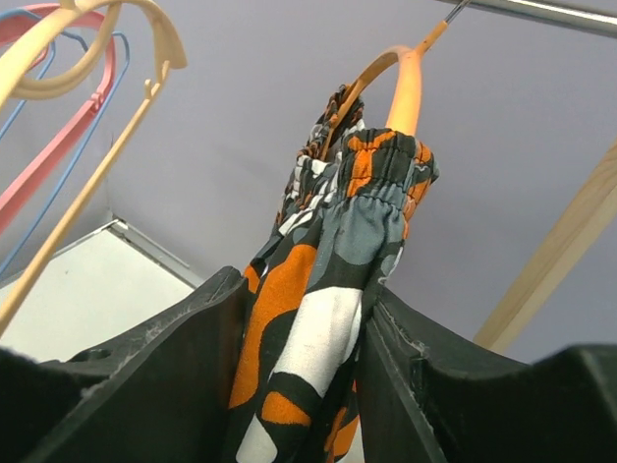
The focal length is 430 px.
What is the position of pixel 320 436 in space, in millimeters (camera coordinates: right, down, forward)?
(3, 54, 111)

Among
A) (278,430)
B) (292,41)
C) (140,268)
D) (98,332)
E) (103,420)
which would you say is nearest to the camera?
(103,420)

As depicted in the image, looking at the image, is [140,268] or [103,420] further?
[140,268]

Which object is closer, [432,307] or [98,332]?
[432,307]

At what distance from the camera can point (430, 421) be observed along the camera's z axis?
6.6 centimetres

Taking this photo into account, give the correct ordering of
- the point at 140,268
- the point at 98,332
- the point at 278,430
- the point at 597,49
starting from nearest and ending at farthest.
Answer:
the point at 278,430, the point at 597,49, the point at 98,332, the point at 140,268

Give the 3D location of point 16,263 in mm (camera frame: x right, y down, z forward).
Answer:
(-491, 54, 701)

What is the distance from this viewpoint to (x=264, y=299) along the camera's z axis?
127 mm

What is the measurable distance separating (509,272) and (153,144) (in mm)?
537

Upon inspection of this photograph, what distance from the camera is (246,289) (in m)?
0.134

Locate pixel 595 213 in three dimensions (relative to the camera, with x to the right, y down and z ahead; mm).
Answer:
(169, -10, 248)

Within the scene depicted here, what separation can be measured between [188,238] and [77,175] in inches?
8.88

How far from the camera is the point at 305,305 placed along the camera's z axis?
0.114 metres

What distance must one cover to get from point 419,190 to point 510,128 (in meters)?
0.304

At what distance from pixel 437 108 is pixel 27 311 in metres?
0.646

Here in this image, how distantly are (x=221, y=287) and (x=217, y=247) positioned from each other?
594 millimetres

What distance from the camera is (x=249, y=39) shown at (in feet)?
1.596

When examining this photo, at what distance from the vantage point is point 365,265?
114mm

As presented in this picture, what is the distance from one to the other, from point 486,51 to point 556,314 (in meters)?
0.272

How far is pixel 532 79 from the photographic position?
0.355m

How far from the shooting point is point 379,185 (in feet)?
0.392

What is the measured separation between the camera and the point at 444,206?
44.4 cm
